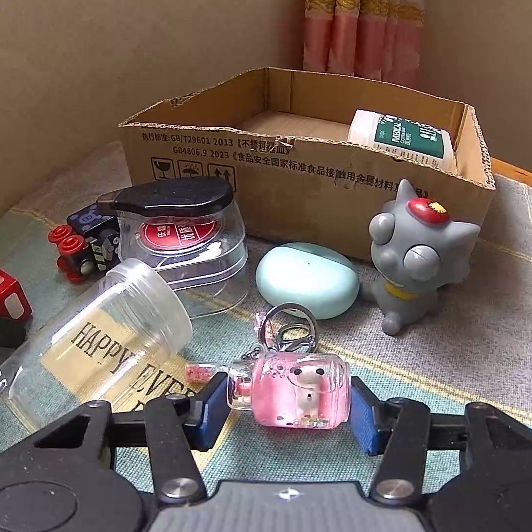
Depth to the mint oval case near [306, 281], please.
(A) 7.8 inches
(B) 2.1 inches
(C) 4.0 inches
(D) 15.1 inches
(A)
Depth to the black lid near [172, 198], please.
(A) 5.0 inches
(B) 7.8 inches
(B)
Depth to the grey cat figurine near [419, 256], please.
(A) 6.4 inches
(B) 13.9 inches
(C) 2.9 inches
(A)
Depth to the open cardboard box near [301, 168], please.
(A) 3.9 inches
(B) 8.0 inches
(B)
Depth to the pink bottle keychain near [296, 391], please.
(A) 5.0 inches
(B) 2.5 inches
(A)
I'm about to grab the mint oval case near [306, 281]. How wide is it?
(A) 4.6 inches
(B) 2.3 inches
(B)
